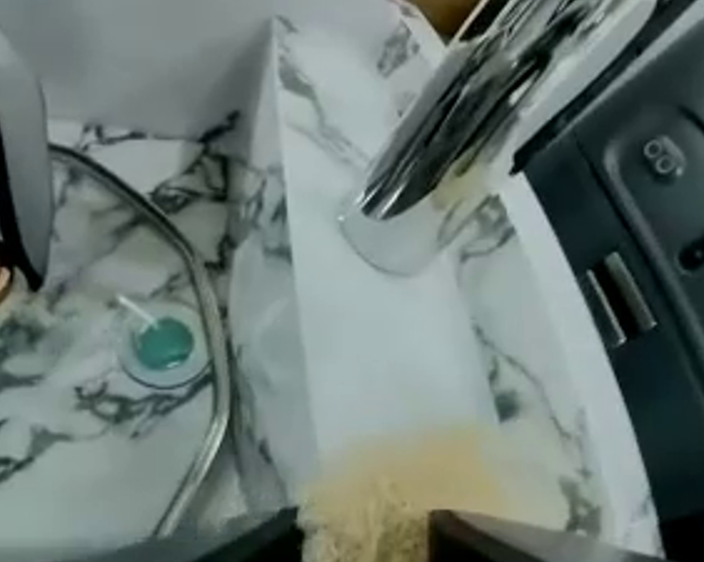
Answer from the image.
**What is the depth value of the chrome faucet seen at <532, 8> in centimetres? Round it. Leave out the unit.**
9

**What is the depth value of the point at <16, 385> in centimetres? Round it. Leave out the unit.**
17

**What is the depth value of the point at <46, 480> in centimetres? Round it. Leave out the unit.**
15

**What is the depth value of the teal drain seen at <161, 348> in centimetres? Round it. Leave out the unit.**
22

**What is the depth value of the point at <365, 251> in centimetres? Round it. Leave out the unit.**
15

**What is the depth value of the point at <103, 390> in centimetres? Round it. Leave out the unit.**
19

